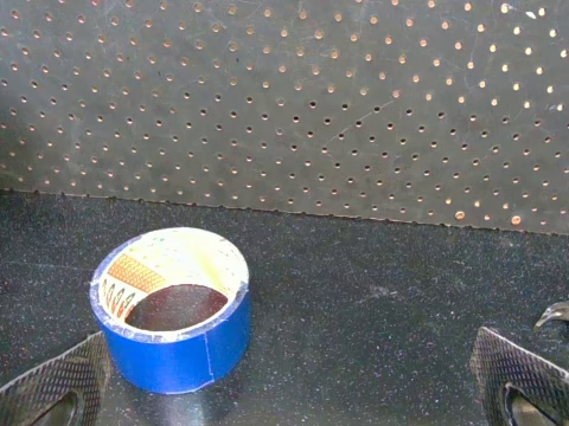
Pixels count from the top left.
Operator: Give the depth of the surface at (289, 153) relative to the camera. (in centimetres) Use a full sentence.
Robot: The surface at (289, 153) lies at roughly 33.8 centimetres from the camera.
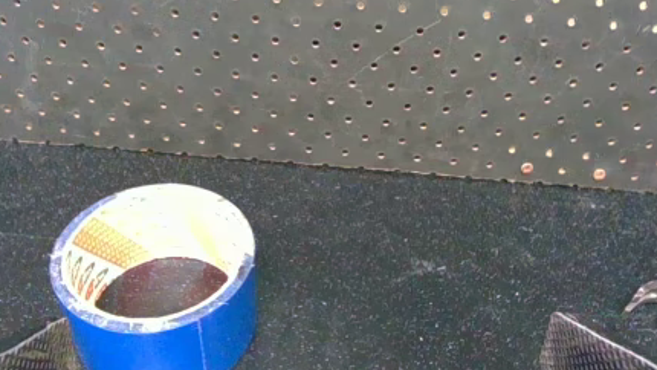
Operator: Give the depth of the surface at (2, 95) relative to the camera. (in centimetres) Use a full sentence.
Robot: The surface at (2, 95) lies at roughly 35.8 centimetres from the camera.
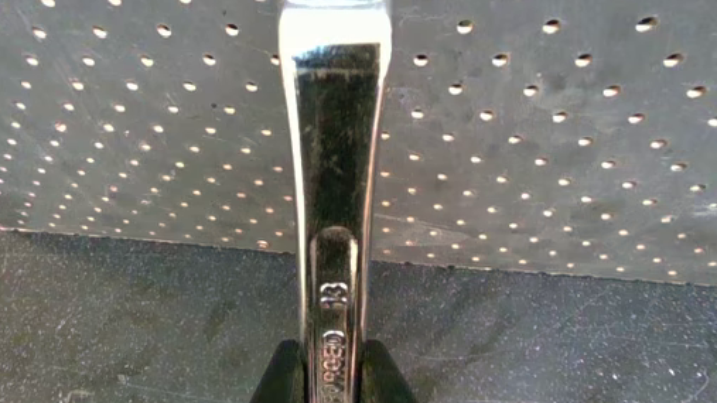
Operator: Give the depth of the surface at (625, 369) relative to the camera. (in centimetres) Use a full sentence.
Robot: The surface at (625, 369) lies at roughly 25.5 centimetres from the camera.
